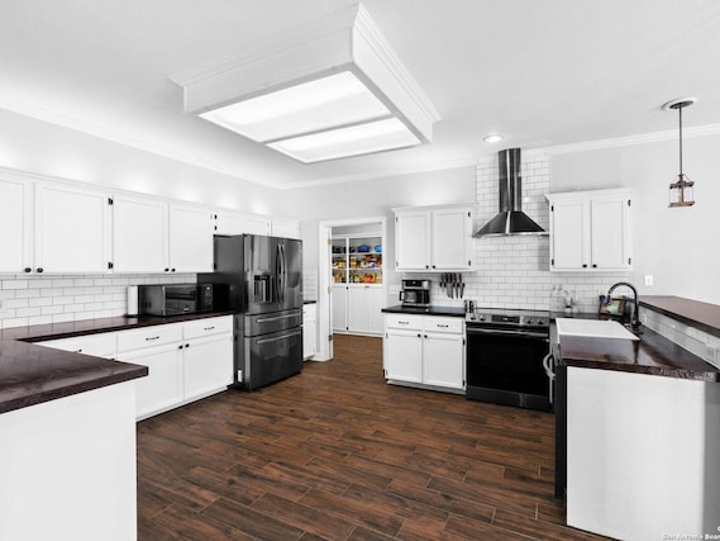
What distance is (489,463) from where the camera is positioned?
2.68 m

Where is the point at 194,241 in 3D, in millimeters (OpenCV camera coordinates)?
(-1828, -321, 4221)

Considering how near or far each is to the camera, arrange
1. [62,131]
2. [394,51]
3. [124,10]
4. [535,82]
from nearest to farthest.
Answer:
1. [124,10]
2. [394,51]
3. [535,82]
4. [62,131]

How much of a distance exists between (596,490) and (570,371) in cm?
61

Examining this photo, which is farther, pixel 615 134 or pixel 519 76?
pixel 615 134

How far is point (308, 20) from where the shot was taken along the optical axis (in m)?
2.08

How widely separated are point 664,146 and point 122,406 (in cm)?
497

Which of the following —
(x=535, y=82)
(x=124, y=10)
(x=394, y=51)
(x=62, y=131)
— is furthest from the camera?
(x=62, y=131)

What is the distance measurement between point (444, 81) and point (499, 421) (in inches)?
114

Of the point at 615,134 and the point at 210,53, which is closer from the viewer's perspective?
the point at 210,53

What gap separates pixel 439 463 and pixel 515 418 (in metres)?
1.17

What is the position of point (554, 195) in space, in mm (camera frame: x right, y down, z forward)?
(2043, -781, 3941)

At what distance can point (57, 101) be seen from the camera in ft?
10.2

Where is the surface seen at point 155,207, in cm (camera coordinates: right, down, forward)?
(-205, -63, 383)

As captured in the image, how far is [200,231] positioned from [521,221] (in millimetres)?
3546

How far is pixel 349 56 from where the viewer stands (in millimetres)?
2028

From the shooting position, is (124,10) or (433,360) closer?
(124,10)

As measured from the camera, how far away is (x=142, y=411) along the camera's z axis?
11.2 feet

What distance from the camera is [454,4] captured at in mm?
1962

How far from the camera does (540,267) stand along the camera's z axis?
4.29m

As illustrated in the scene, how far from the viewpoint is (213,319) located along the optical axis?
412cm

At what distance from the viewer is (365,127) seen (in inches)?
111

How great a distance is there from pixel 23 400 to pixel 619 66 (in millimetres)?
3637
